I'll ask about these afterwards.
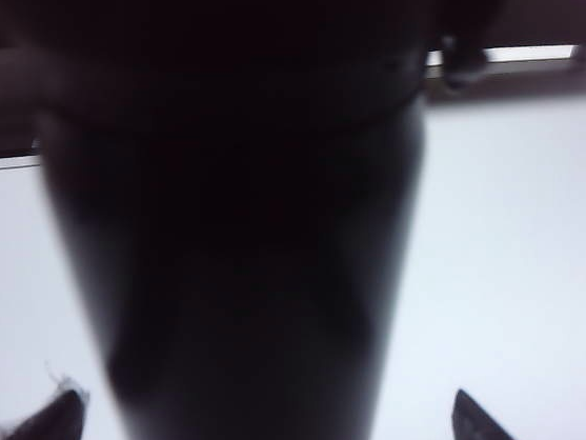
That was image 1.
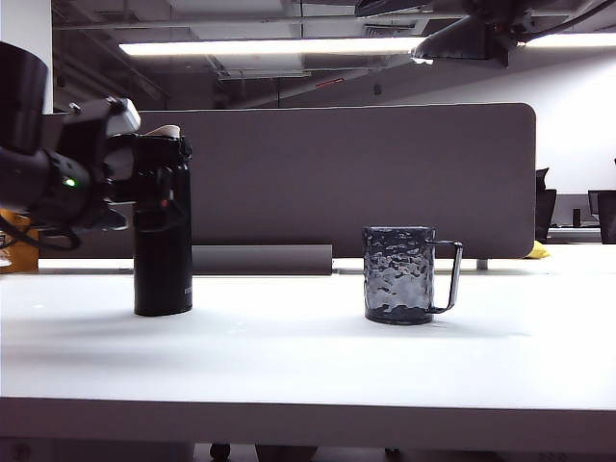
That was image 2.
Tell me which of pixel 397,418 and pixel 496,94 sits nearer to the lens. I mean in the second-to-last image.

Pixel 397,418.

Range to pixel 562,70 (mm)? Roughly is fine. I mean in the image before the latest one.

620 millimeters.

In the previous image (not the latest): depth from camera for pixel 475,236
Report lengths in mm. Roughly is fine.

332 millimeters.

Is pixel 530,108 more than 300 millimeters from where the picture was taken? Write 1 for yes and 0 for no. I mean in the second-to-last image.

1

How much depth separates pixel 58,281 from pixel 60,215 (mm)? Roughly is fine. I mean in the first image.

53 millimeters.

